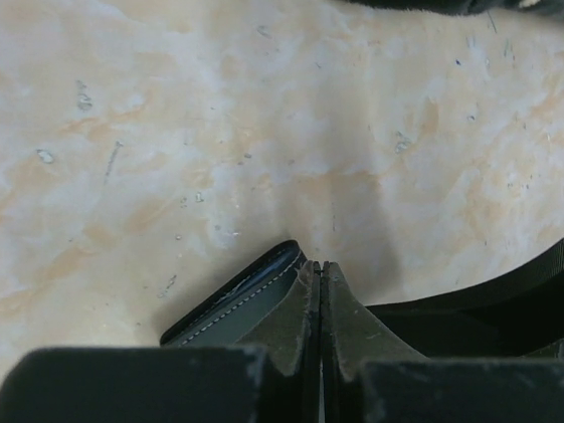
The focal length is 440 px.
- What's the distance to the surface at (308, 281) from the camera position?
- 124 millimeters
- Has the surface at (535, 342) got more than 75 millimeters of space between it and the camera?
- Yes
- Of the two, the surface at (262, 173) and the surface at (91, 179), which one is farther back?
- The surface at (262, 173)
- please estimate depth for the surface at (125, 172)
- 176 millimeters
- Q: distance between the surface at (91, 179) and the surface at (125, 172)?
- 12 millimeters
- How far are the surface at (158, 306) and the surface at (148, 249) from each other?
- 26 millimeters
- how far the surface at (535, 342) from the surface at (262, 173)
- 139 millimeters
